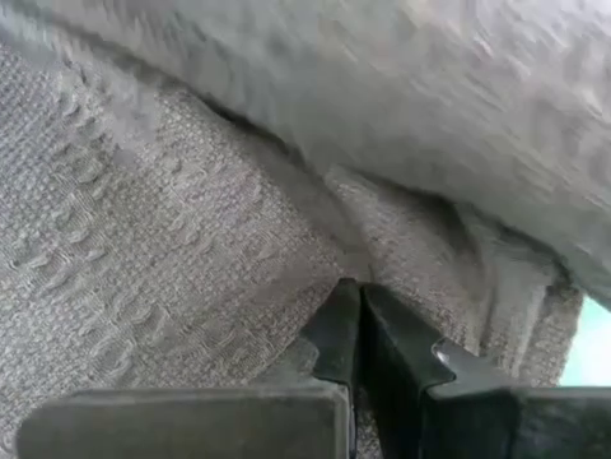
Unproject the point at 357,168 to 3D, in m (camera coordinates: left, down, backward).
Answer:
(-0.014, -0.017, -0.113)

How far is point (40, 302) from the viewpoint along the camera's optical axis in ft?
0.34

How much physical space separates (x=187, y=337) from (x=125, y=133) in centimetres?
5.9

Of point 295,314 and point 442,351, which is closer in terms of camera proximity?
point 442,351

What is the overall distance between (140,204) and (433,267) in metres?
0.08

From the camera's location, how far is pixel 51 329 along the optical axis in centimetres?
10.2

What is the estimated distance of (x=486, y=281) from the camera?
0.10 meters

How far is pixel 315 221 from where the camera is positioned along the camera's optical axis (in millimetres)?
112

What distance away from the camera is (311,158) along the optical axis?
11.7cm

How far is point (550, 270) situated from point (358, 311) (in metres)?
0.05

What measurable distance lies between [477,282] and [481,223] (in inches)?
0.62

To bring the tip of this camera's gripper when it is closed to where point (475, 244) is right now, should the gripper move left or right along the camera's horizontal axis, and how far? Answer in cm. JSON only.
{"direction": "right", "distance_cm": 3.1}

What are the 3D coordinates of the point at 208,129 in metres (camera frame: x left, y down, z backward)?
(0.027, -0.028, -0.118)

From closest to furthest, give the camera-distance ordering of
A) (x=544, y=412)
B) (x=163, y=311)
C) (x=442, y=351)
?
(x=544, y=412), (x=442, y=351), (x=163, y=311)

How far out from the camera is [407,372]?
0.212 feet

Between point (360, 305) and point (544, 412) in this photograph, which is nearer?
point (544, 412)

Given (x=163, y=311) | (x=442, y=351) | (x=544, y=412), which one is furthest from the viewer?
(x=163, y=311)

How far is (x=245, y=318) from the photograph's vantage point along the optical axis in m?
0.11

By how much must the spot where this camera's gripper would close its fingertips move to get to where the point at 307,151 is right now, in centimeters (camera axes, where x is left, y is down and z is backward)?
(1.4, -4.2, -0.6)

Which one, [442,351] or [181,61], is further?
[181,61]

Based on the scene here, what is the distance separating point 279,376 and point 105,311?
6.3 centimetres

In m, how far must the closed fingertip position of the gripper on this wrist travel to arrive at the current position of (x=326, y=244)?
0.02

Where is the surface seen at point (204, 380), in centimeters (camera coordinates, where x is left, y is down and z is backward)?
(2.5, 3.7, -10.1)

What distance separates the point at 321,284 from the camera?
0.355 ft

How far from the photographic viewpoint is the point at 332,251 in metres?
0.11

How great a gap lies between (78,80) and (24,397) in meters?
0.09
